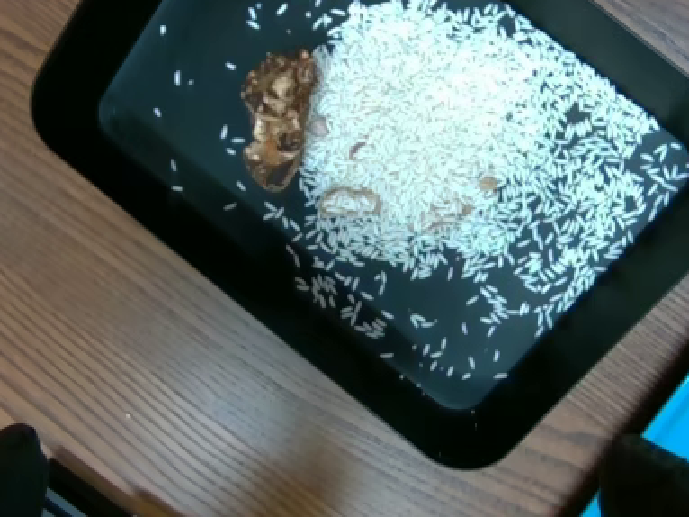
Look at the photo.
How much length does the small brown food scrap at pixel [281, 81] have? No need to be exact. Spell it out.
six centimetres
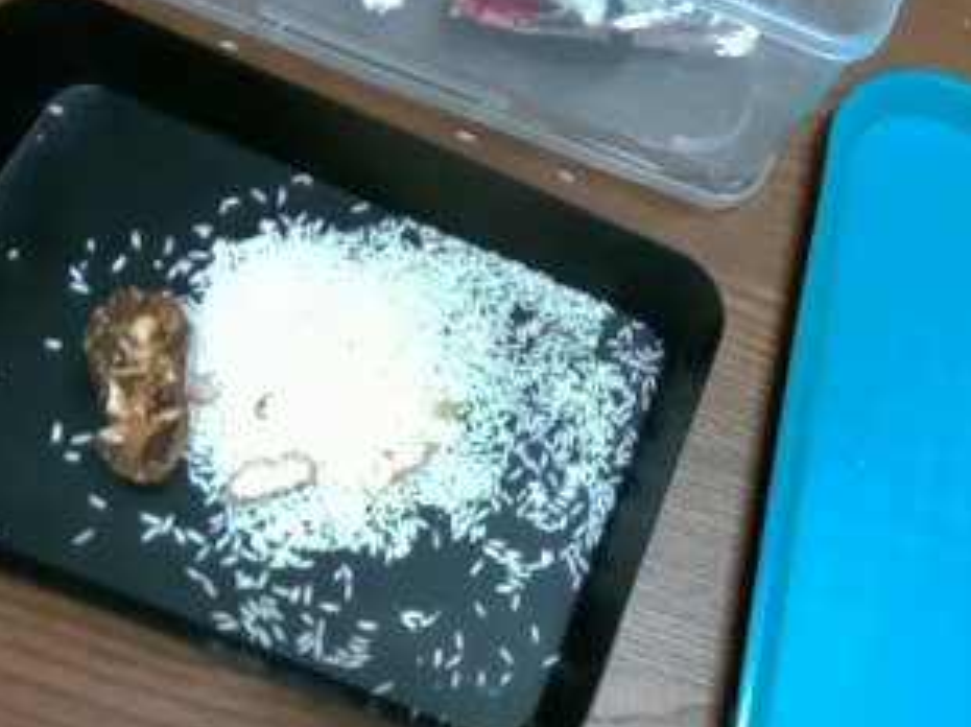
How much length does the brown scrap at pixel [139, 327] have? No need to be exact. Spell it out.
six centimetres
